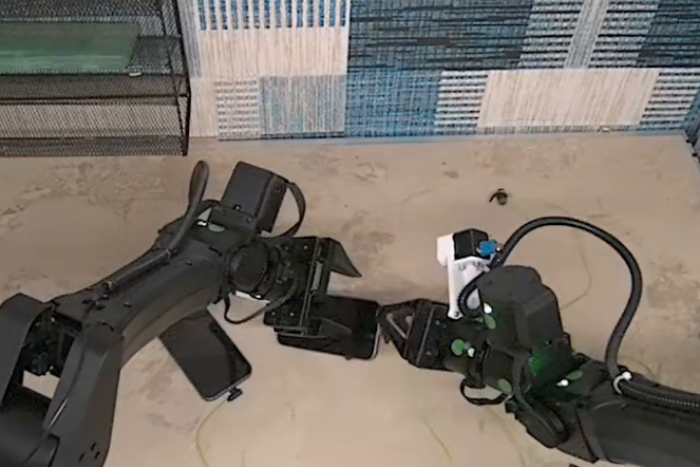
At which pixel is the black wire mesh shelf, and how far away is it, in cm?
(42, 33), 109.3 cm
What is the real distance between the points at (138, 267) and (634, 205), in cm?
79.9
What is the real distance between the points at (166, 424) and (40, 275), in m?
0.293
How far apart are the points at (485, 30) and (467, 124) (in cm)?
17.8
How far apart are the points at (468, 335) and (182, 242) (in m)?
0.295
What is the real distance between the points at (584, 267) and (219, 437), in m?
0.541
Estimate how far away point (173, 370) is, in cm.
98.9
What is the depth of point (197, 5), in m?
1.091
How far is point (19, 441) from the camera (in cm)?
53.8
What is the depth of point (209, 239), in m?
0.730
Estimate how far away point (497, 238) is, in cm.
81.9
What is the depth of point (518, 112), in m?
1.253
